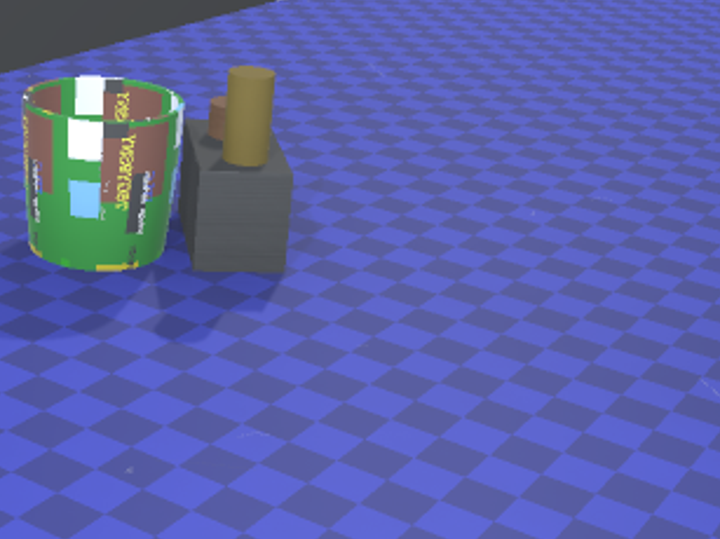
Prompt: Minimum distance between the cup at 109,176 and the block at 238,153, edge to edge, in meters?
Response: 0.006 m

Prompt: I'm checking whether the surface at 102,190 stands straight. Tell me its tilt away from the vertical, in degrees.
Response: 4°

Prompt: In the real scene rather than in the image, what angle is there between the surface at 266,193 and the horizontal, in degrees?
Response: 90°

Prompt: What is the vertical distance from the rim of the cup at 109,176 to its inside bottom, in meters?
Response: 0.050 m

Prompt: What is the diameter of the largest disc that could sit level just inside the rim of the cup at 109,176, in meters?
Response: 0.055 m

